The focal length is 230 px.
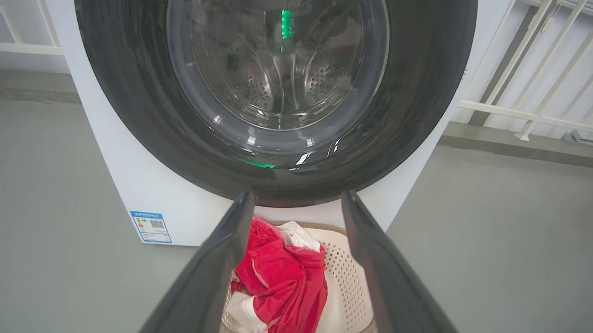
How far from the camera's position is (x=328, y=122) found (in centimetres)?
40.3

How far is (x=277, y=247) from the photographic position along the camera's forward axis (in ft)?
1.518

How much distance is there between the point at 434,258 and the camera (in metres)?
0.688

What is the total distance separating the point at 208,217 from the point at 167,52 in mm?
338

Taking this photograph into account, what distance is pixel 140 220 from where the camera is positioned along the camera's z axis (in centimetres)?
52.6

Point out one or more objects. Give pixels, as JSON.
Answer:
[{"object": "washing machine door", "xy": [278, 93]}]

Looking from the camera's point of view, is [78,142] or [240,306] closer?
[240,306]

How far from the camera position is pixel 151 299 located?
48.7 cm

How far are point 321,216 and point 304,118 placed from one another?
22.9 cm

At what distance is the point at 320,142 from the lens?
415 millimetres

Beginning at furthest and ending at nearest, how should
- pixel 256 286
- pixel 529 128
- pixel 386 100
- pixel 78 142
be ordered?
pixel 529 128 → pixel 78 142 → pixel 256 286 → pixel 386 100

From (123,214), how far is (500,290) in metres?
1.130

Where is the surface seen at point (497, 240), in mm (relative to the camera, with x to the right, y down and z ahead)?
(722, 229, 793)

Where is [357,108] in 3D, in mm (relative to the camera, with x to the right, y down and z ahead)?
(98, -115, 374)

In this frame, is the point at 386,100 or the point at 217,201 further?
the point at 217,201

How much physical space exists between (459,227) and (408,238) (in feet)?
0.808

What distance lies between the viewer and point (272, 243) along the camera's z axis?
1.523 ft

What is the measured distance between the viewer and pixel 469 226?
0.833 metres
